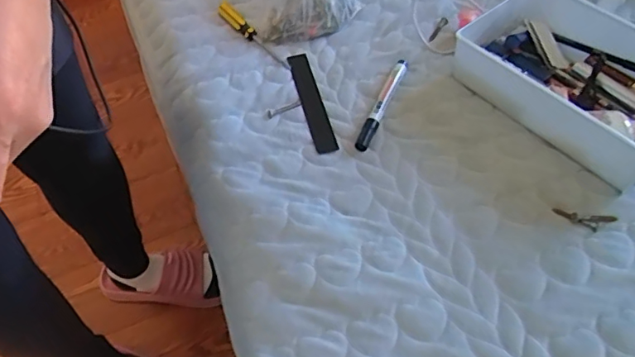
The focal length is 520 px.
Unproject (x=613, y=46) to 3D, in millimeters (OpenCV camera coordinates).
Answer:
(315, -142, 571)

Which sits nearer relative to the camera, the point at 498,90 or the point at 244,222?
the point at 244,222

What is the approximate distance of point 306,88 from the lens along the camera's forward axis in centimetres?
59.9

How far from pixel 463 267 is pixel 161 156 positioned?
749mm

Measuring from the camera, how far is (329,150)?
1.774ft

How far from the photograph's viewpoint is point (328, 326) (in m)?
0.442

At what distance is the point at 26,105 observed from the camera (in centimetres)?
22.0

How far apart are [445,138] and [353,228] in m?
0.146

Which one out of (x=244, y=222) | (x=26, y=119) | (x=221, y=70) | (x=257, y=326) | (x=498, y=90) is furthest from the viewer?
(x=221, y=70)

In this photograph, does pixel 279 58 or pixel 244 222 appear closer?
pixel 244 222

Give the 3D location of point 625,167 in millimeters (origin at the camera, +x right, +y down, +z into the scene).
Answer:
(277, -11, 487)

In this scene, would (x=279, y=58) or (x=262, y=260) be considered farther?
(x=279, y=58)

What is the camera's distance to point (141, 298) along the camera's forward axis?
894 millimetres

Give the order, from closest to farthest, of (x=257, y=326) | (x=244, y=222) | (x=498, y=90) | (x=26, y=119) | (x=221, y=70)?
(x=26, y=119) → (x=257, y=326) → (x=244, y=222) → (x=498, y=90) → (x=221, y=70)

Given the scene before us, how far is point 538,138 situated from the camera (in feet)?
1.798

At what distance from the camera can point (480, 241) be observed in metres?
0.483

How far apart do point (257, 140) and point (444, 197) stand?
0.662 feet

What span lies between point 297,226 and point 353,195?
0.066 m

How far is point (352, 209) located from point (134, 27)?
1.464ft

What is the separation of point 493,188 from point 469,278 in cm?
9.7

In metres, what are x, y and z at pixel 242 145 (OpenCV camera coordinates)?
(-0.082, -0.035, 0.549)

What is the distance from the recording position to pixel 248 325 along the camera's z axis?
0.452m

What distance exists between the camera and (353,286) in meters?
0.456
